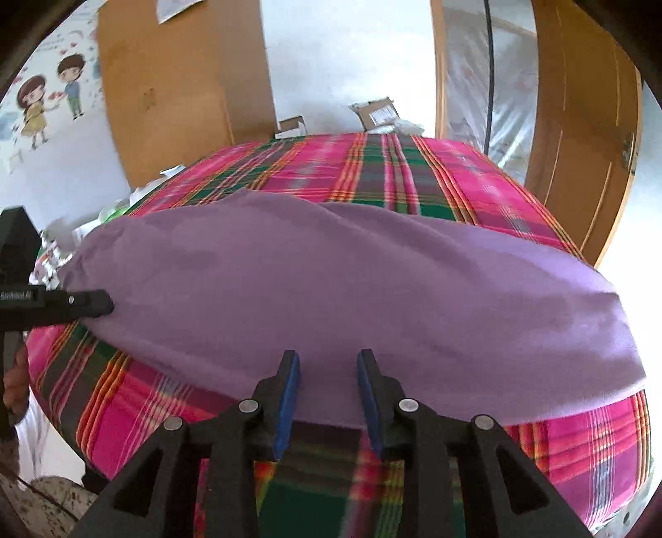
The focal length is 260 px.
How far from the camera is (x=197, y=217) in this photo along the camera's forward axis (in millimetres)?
261

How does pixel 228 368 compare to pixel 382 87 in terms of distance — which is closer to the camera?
pixel 228 368

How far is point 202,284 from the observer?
18.5cm

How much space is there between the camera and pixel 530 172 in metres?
1.30

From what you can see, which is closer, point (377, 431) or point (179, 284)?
point (377, 431)

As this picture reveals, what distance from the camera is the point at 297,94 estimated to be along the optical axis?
1.16 metres

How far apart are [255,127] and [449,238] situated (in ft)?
4.16

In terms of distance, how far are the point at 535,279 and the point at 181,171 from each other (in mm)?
732

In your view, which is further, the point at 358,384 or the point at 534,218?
the point at 534,218

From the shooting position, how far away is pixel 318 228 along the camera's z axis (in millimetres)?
214

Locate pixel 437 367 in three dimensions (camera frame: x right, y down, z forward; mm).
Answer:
(59, 42, 123)

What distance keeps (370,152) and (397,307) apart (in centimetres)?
39.8

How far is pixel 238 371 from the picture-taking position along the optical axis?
0.14 metres

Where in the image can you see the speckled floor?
[45, 500]

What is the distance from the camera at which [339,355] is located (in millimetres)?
135

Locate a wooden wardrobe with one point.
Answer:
(178, 83)

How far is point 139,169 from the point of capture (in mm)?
1015

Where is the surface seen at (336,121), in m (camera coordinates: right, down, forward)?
(0.048, -0.990, 1.261)

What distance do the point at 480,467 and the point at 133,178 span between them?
67.93 inches
